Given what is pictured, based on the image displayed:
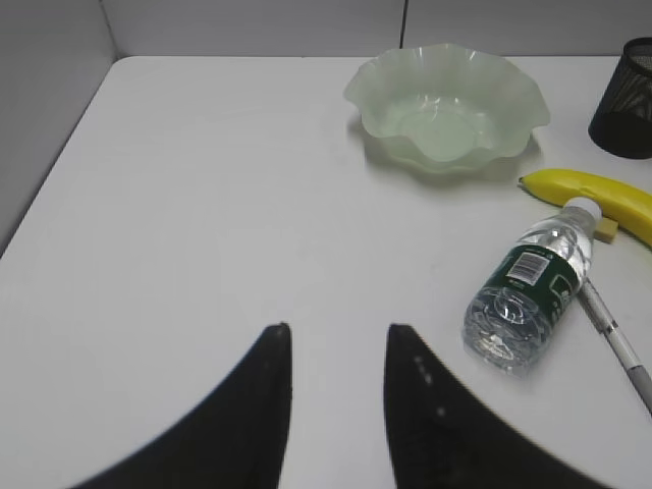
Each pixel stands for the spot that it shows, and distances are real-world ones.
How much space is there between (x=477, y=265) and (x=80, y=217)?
37.7 cm

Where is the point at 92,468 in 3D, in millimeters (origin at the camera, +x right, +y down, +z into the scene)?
(-153, 160, 332)

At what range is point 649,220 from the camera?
1.469 feet

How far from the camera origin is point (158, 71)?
679 millimetres

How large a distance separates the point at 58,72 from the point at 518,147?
49.9 centimetres

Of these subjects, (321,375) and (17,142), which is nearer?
(321,375)

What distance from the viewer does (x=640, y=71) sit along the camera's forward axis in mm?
499

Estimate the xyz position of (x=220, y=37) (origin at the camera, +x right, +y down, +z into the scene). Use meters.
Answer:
(-0.145, -0.257, 0.690)

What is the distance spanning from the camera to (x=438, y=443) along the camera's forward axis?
0.235 feet

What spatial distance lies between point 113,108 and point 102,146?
0.077 meters

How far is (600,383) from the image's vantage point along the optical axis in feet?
1.225

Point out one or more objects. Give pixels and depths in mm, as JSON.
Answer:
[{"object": "bottle", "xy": [530, 295], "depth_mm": 355}]

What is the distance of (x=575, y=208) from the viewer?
1.500 feet

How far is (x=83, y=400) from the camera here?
363 mm

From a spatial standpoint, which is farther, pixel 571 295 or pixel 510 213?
pixel 510 213

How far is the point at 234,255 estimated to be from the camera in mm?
456

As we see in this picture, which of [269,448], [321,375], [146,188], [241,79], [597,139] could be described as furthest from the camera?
[241,79]

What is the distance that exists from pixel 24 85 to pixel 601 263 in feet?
1.878
